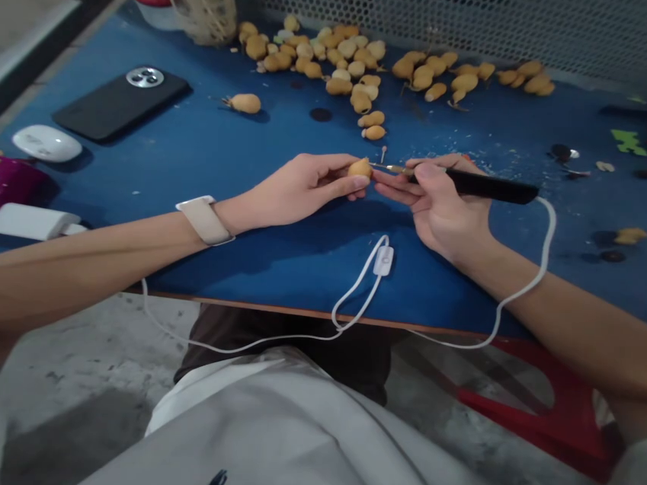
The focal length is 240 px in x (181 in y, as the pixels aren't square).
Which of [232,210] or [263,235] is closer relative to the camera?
[232,210]

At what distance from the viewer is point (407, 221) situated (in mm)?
294

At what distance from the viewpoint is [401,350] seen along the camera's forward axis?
107.1 cm

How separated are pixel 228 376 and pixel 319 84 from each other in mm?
640

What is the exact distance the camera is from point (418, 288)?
10.83 inches

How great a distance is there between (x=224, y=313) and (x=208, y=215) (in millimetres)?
332

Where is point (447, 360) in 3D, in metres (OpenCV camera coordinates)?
(0.533, 0.678, 1.100)

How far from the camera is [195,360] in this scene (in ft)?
1.418

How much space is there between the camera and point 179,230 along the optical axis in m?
0.195

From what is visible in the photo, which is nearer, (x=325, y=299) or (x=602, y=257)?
(x=325, y=299)

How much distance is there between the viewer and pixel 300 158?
0.702ft

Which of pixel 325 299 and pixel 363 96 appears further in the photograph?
pixel 363 96

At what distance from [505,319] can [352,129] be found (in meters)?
0.367

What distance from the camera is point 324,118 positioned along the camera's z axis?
12.72 inches

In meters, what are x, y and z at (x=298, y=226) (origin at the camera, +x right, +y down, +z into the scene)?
(-0.030, -0.025, 0.269)

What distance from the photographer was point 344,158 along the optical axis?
0.231m

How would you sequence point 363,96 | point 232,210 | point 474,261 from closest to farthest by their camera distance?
point 232,210
point 474,261
point 363,96

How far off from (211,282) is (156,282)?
0.177ft

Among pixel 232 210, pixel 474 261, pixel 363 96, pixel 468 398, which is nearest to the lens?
pixel 232 210

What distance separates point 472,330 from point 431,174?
0.760 feet

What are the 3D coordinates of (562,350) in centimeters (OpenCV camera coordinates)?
(23.4, 13.9, 25.4)

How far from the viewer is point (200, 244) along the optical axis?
0.210 meters

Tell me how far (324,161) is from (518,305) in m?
0.280
